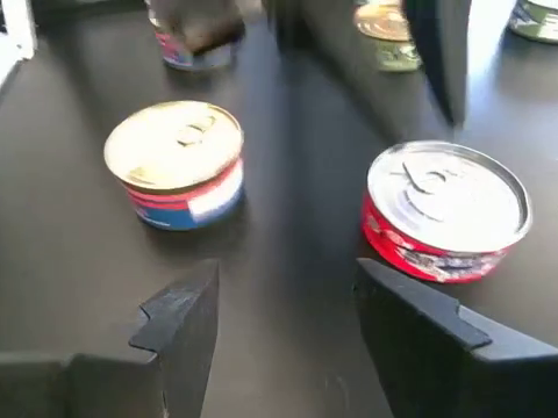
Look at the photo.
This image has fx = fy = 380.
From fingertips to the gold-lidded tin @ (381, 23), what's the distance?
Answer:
roughly 34.3 centimetres
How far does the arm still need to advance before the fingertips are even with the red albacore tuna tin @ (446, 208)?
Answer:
roughly 8.4 centimetres
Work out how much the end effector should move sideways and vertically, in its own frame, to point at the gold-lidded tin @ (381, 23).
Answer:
right: 11.0 centimetres / up: 9.9 centimetres
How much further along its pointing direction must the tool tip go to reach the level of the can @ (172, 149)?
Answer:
roughly 14.3 centimetres
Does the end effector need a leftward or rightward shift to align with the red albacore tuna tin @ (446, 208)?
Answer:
right
